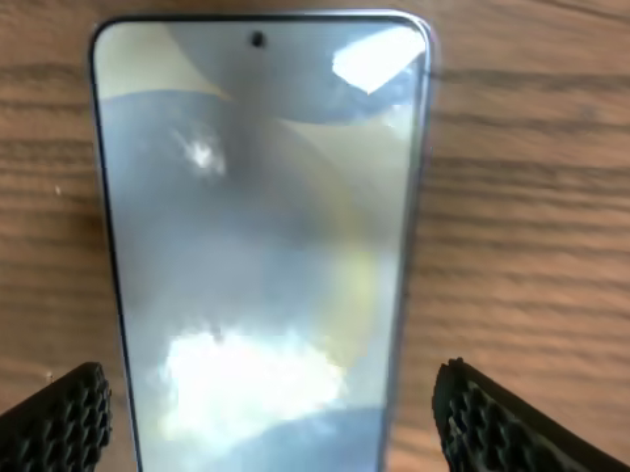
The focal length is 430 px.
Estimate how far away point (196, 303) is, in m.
0.116
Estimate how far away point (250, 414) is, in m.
0.126
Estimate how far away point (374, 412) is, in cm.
12.9
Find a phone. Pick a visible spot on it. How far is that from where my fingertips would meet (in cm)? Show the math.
Where the fingertips would meet: pixel (259, 387), depth ≈ 9.5 cm
Phone: pixel (260, 106), depth ≈ 10.0 cm
Ahead = object depth - fingertip depth = 10.0 - 9.5 = 0.5 cm
Right of the fingertips ≈ 0.0 cm
Down from the fingertips ≈ -6.4 cm
Total distance = √(ahead² + right² + down²) = √(0.5² + 0.0² + (-6.4)²) = 6.4 cm
